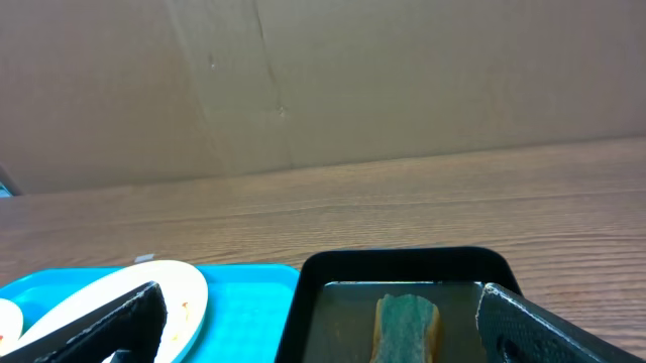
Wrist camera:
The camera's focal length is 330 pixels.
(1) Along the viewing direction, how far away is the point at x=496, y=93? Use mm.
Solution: I'd estimate 539 mm.
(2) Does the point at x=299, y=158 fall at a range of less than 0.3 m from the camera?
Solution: no
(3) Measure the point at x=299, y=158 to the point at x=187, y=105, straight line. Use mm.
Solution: roughly 237 mm
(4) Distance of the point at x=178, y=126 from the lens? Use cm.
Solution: 65.2 cm.
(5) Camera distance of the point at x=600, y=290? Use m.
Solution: Approximately 0.292 m.
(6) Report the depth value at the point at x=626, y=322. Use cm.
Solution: That's 26.2 cm.
